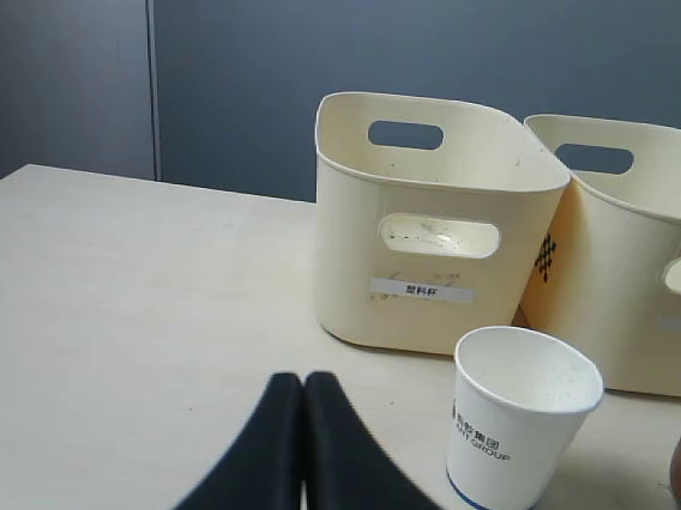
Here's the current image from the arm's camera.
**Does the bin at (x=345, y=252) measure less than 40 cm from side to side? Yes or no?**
yes

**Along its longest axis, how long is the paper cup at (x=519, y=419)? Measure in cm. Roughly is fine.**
11 cm

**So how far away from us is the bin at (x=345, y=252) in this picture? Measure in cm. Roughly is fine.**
45 cm

